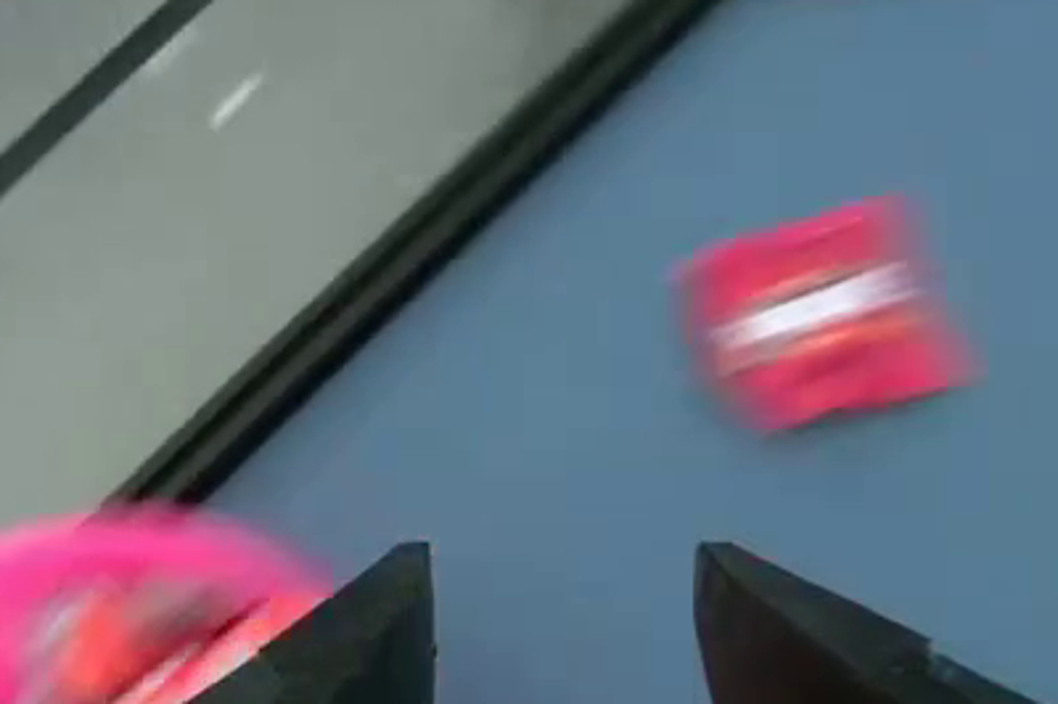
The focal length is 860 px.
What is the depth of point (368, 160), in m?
1.318
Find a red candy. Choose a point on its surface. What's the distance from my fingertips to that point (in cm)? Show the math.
Where the fingertips would meet: pixel (567, 597), depth: about 11.0 cm
Red candy: pixel (818, 324), depth: about 29.3 cm
Forward = object depth - fingertip depth = 29.3 - 11.0 = 18.3 cm
Right of the fingertips: about 10.3 cm
Down from the fingertips: about -6.1 cm
Total distance = sqrt(forward^2 + right^2 + down^2) = sqrt(18.3^2 + 10.3^2 + (-6.1)^2) = 21.9 cm
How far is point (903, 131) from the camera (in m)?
0.320
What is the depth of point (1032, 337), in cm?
29.3
